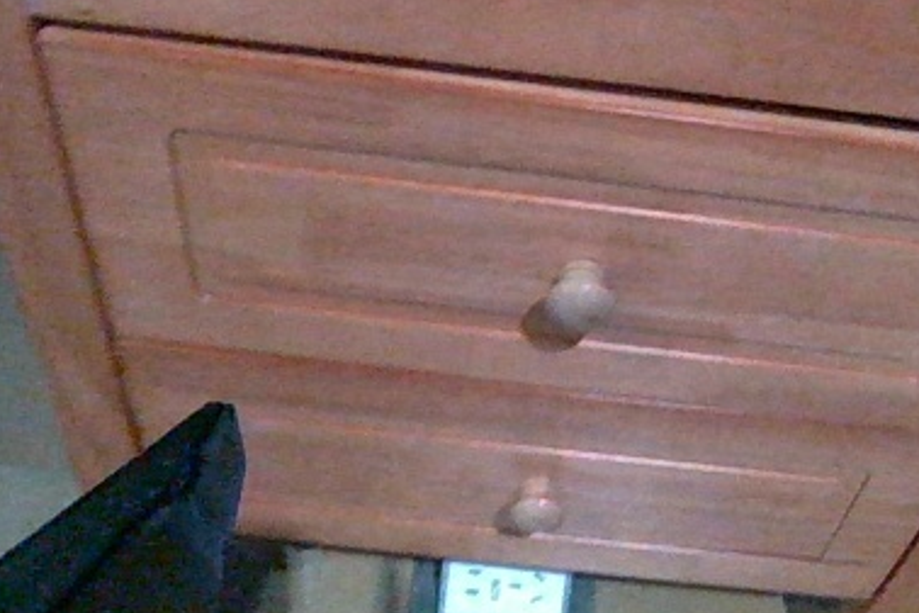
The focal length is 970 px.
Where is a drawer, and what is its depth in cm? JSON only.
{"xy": [283, 203], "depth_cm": 34.4}
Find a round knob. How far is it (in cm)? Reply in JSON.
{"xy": [579, 300], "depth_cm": 34.2}
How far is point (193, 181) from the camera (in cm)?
34.2
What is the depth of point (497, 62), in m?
0.302
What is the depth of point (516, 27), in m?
0.293
